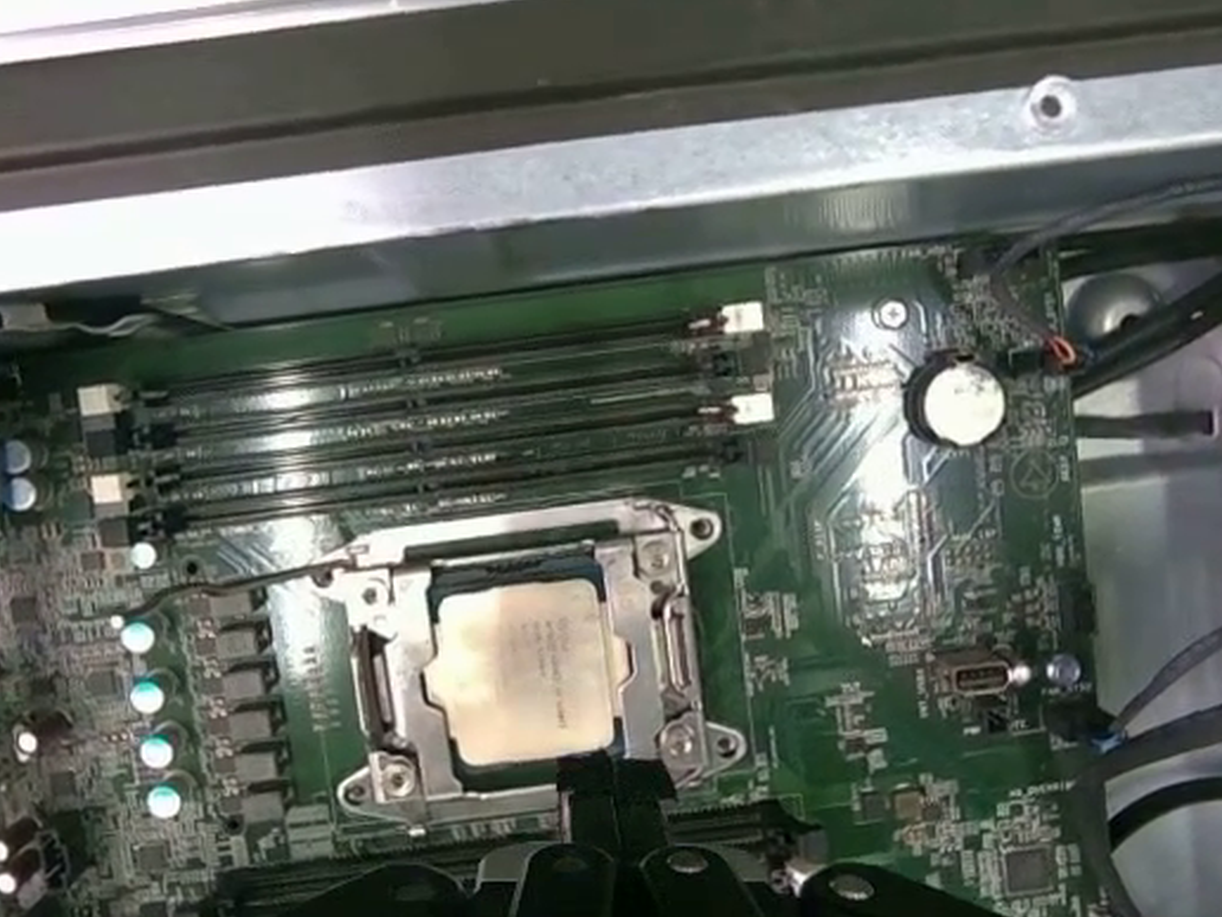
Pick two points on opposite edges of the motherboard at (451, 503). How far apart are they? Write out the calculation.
Physical size ≈ 14.2 cm
Endpoints: (440, 305), (472, 868)
Size in the image = √((472 − 440)² + (868 − 305)²) = 564 px
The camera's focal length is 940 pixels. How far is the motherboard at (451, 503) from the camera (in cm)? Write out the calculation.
Distance from the camera = focal length × physical size ÷ size in the image = 940 × 14.2 ÷ 564 = 23.7 cm
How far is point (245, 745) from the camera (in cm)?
23.6
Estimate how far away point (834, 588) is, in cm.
23.8
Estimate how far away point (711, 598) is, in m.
0.237
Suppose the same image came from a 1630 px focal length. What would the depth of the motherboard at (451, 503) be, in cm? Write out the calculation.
Distance from the camera = focal length × physical size ÷ size in the image = 1630 × 14.2 ÷ 564 = 41.0 cm
